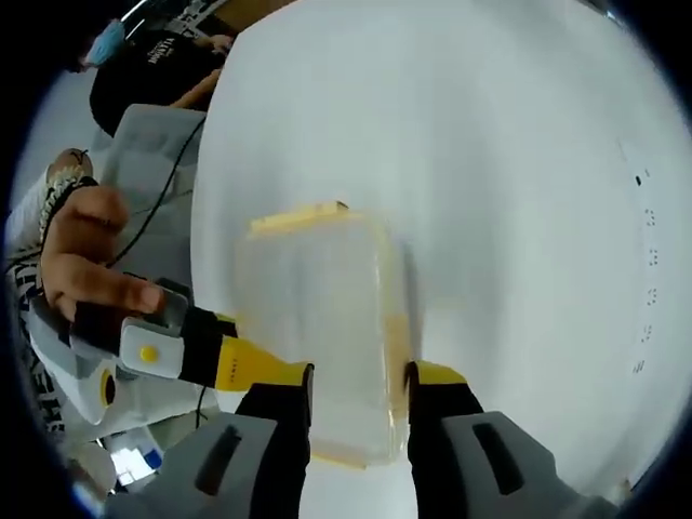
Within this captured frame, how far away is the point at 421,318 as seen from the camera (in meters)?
0.174

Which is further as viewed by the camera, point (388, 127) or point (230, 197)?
point (230, 197)

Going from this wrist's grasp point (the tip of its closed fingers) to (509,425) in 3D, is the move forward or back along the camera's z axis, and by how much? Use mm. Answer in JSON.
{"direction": "back", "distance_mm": 82}

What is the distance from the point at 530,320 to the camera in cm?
14.1

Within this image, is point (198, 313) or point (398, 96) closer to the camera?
point (198, 313)

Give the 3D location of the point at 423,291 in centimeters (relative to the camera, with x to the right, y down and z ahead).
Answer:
(5.3, 2.2, 17.2)

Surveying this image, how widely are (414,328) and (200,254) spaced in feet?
0.963

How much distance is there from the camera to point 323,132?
0.198 m

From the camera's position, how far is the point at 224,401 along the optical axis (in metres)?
0.277

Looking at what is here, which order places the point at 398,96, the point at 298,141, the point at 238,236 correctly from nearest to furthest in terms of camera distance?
1. the point at 398,96
2. the point at 298,141
3. the point at 238,236

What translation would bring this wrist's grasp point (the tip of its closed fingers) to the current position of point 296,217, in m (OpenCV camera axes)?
(-0.047, -0.083, 0.005)

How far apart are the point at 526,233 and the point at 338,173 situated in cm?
16.6

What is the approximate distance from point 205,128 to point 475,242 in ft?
1.397

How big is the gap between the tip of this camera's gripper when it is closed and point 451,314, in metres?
0.075

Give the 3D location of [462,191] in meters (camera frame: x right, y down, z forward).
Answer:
(0.083, -0.056, 0.158)

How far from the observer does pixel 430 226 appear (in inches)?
6.64

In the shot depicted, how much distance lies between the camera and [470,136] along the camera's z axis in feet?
0.497

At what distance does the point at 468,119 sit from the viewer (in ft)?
0.493

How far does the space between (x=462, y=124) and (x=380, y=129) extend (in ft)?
0.240

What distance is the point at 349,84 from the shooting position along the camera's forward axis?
186 mm

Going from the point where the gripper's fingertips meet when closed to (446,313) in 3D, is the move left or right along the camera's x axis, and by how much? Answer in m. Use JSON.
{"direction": "right", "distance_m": 0.059}

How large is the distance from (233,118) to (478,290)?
372mm

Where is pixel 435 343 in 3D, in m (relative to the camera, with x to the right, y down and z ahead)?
(0.064, 0.064, 0.170)

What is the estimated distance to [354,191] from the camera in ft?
0.622

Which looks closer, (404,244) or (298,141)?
(404,244)

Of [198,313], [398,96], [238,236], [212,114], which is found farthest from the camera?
[212,114]

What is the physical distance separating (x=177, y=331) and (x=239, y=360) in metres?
0.035
